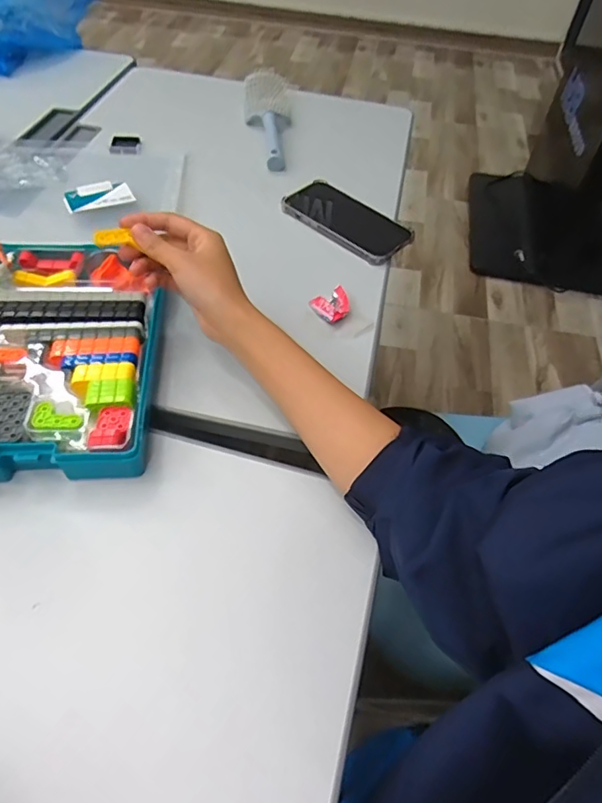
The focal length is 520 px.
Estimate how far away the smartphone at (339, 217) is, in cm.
65.7
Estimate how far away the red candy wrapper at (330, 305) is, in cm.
56.1
